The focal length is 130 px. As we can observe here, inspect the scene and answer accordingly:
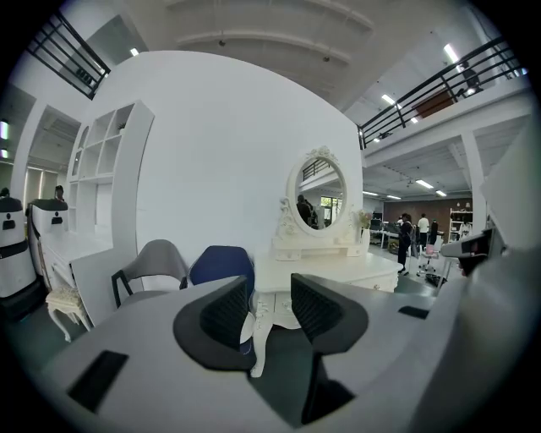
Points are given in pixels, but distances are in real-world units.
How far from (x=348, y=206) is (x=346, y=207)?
29 mm

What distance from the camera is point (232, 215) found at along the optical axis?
2.831 ft

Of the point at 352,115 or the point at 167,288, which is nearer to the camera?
the point at 167,288

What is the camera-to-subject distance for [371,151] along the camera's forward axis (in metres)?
2.522

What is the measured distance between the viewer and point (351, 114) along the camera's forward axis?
3.443m

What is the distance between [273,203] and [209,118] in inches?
33.40

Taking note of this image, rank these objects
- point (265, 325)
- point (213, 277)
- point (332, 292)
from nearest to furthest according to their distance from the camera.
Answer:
1. point (332, 292)
2. point (265, 325)
3. point (213, 277)

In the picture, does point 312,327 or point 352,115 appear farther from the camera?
point 352,115

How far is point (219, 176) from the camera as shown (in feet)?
2.765

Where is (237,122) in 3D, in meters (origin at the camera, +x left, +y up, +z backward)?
(0.244, 0.719, -0.845)

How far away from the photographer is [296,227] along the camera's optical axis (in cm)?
88.8

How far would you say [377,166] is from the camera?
264.4 centimetres

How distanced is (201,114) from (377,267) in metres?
1.667

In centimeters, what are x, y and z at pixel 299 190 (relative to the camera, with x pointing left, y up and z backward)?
(-22.7, 17.9, -91.1)

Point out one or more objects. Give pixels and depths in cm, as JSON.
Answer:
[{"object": "table", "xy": [338, 270], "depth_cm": 62.2}]

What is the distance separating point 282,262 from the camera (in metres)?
0.734

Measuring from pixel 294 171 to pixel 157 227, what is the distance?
110.3cm

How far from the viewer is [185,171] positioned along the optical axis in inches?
31.74
